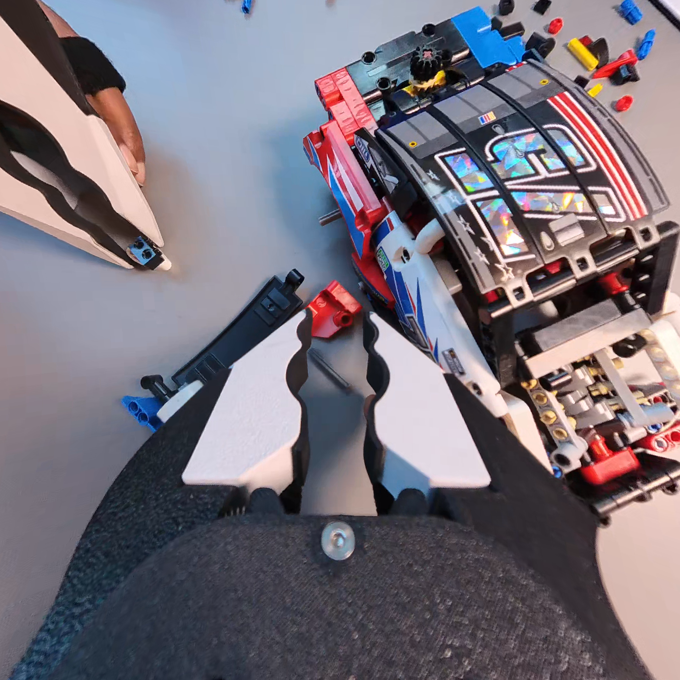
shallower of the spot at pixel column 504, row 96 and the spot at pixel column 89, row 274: The spot at pixel column 504, row 96
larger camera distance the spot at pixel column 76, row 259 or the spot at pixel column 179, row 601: The spot at pixel column 76, row 259
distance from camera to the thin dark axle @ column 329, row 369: 16cm
